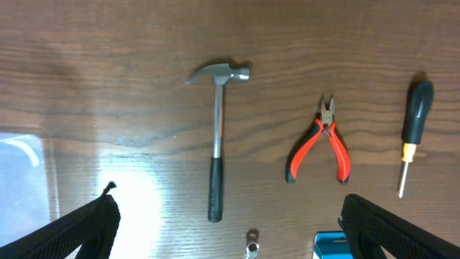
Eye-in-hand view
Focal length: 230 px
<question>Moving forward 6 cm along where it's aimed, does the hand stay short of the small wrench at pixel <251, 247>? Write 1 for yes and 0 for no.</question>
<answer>1</answer>
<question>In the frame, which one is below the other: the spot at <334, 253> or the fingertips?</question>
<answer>the spot at <334, 253></answer>
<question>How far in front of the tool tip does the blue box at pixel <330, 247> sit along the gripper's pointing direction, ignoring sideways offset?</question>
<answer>approx. 14.0 cm</answer>
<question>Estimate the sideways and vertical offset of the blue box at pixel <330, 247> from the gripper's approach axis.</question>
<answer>right 13.4 cm, down 19.6 cm</answer>
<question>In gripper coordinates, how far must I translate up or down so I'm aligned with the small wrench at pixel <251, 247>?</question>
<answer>down 19.4 cm</answer>
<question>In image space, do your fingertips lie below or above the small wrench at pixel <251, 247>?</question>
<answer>above</answer>
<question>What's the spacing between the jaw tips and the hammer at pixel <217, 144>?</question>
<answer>approx. 17.2 cm</answer>
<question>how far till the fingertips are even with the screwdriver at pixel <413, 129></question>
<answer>approx. 18.2 cm</answer>
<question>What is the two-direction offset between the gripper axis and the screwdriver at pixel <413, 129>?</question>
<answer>right 22.2 cm, down 4.6 cm</answer>
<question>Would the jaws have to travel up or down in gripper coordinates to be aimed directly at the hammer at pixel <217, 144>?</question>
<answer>down</answer>
